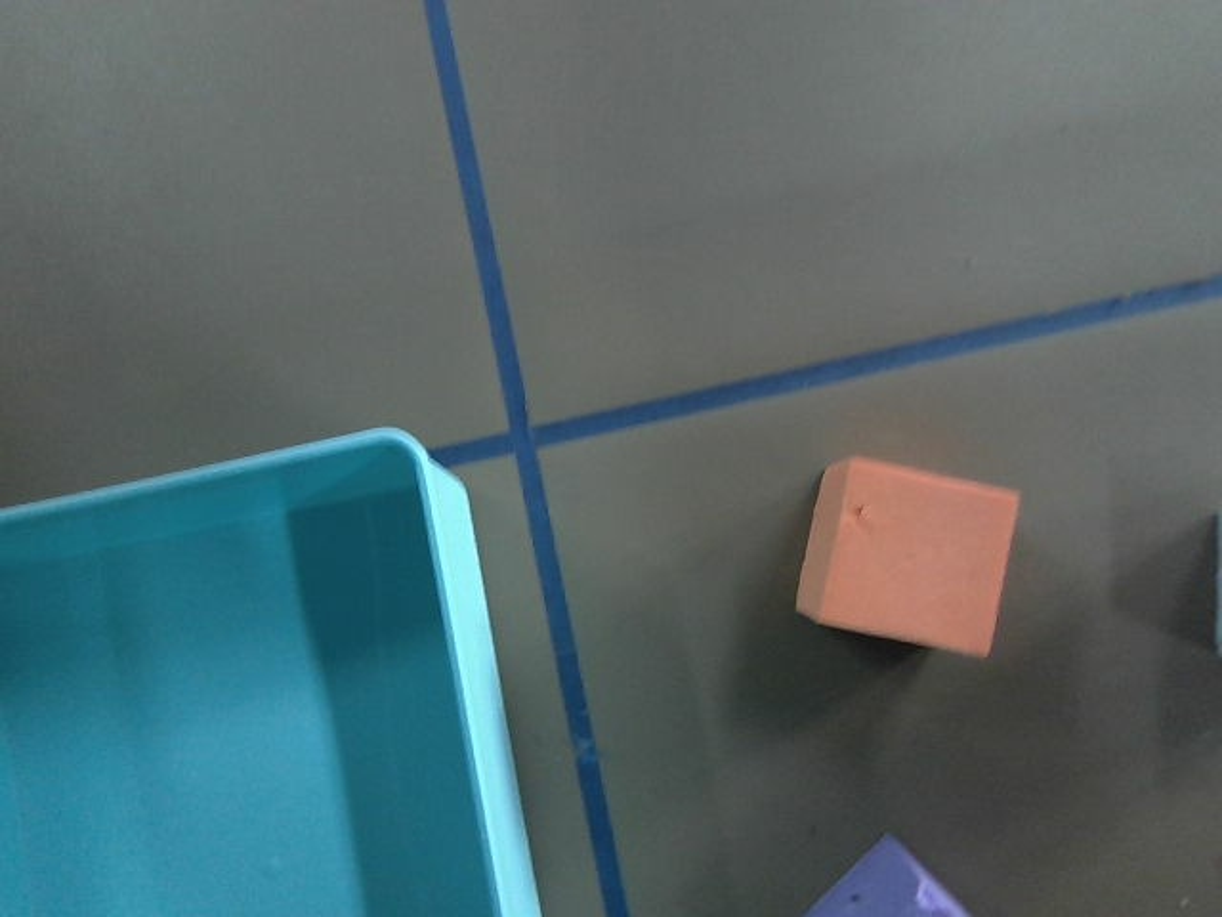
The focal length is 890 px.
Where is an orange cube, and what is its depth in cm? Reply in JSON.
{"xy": [909, 545], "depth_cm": 32.7}
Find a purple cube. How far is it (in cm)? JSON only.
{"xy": [888, 883], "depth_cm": 34.6}
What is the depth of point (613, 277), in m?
0.396
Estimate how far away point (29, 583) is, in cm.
40.0
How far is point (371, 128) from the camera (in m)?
0.405
